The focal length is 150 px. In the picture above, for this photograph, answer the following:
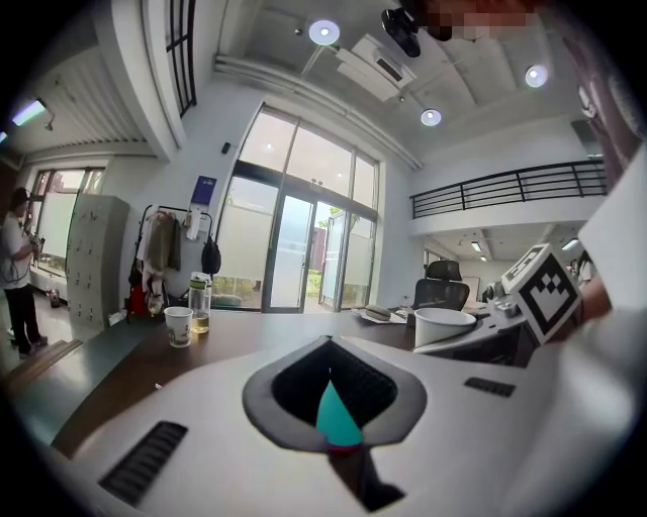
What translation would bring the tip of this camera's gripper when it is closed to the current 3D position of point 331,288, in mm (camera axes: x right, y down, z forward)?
(90, 609, 3407)

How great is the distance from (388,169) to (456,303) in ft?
13.893

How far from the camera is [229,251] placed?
7.755 ft

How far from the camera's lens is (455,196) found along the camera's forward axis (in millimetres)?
3169

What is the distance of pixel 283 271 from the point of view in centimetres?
282.4

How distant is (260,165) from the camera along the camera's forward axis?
2506mm

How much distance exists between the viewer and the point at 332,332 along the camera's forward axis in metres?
0.548

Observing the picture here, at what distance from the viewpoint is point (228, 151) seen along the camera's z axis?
1991 millimetres

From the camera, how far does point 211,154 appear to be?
72.86 inches

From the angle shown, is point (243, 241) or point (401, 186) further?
point (401, 186)

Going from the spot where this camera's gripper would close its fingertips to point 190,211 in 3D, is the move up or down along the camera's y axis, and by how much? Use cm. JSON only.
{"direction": "up", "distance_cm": 73.2}

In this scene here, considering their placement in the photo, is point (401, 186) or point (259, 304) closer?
point (259, 304)

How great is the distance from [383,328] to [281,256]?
8.091 feet

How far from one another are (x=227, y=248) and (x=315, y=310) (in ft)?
7.207

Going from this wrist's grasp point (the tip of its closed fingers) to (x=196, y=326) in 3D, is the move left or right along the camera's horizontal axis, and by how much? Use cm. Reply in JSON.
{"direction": "left", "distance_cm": 38.9}

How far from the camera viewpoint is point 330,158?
3.295m

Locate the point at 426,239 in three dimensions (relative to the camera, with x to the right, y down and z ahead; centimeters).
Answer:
(342.0, -70.1, 470.7)

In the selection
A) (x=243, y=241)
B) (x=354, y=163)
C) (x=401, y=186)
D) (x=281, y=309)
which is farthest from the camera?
(x=401, y=186)

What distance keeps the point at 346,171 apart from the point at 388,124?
243.2 cm

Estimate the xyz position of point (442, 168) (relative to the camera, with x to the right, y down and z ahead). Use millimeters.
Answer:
(3402, -2723, 3460)

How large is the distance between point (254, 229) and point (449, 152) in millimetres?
5635

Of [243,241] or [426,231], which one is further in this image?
[426,231]

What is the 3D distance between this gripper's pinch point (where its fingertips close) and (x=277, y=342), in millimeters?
393

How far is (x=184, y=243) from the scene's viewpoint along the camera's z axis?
171.5 centimetres

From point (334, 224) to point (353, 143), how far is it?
2365mm

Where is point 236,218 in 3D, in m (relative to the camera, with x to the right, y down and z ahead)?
(-1.592, -0.729, 2.399)

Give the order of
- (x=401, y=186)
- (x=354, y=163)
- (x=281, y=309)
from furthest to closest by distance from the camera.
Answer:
1. (x=401, y=186)
2. (x=354, y=163)
3. (x=281, y=309)
